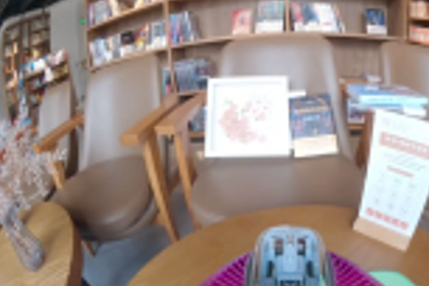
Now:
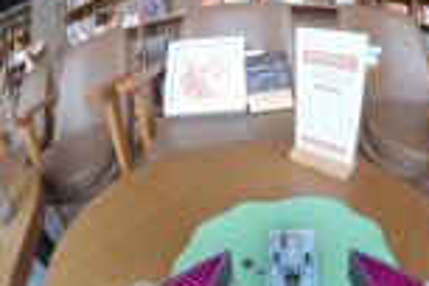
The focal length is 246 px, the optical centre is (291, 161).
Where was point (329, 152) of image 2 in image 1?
[392, 226]
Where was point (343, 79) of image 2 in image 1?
[417, 166]
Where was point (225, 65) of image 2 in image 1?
[268, 107]
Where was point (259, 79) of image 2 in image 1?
[303, 123]
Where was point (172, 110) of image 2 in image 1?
[213, 152]
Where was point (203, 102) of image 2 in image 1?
[245, 144]
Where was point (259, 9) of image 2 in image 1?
[300, 46]
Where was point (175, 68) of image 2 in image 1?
[215, 107]
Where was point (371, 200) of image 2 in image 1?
[427, 270]
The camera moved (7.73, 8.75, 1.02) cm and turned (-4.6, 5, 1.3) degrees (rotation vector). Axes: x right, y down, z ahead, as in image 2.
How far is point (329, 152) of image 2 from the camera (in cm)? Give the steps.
Match in image 1: (392, 226)
Lens distortion: too large to triangulate
Estimated depth ≈ 39.3 cm
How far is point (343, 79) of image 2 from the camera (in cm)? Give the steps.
Match in image 1: (417, 166)
Lens distortion: too large to triangulate
Estimated depth ≈ 31.7 cm
